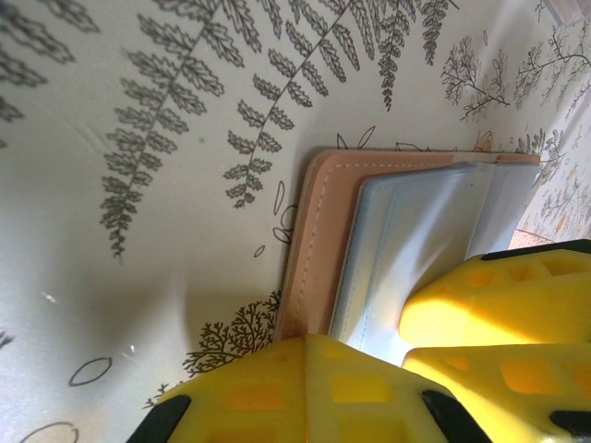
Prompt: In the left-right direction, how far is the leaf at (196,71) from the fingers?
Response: left by 0.017 metres

